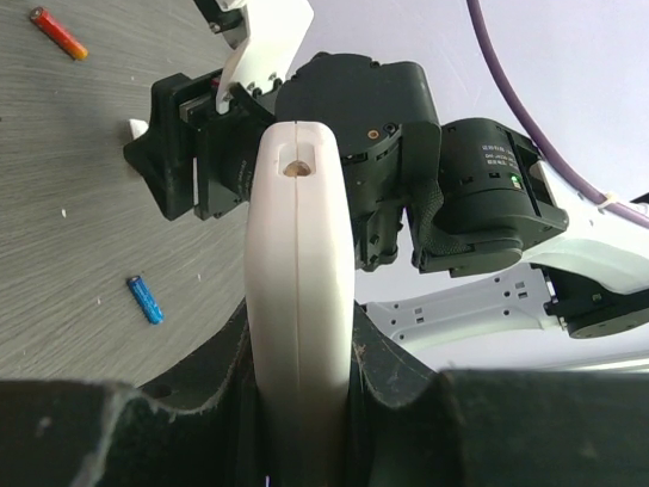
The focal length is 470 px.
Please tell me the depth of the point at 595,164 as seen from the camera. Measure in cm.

About 76.5 centimeters.

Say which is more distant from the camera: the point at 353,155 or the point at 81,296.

The point at 81,296.

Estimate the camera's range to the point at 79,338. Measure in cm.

About 28.3 centimeters.

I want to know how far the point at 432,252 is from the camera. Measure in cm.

About 25.0 centimeters.

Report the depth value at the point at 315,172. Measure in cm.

About 8.5 centimeters.

